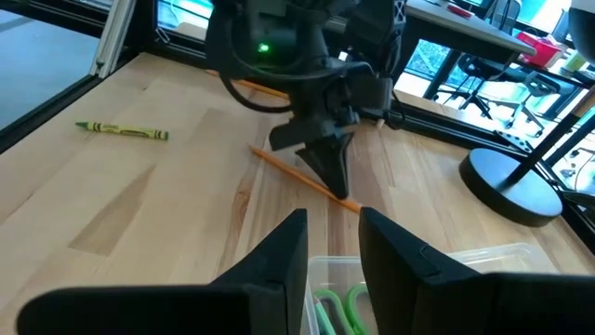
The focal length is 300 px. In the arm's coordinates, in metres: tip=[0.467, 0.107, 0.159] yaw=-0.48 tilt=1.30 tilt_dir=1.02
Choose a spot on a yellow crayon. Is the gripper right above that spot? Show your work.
Yellow crayon: at (150, 133)
Going straight down, the gripper lands: below the picture
Offset right in the picture ≈ -0.156 m
Offset up in the picture ≈ 0.222 m
Picture right, in the arm's axes = (cos(yaw), sin(yaw)) = (cos(-0.48), sin(-0.48)) = (0.887, -0.462)
Picture up, in the arm's axes = (-sin(yaw), cos(yaw)) = (0.462, 0.887)
Move = offset right × picture right + offset up × picture up = -0.156 × (0.887, -0.462) + 0.222 × (0.462, 0.887) = (-0.036, 0.269) m
Target = tip + move = (0.467, 0.107) + (-0.036, 0.269) = (0.431, 0.376) m
Length of the move = √((-0.036)² + 0.269²) = 0.271 m
Lined up (within 0.02 m)? 0.271 ≥ 0.02, so no
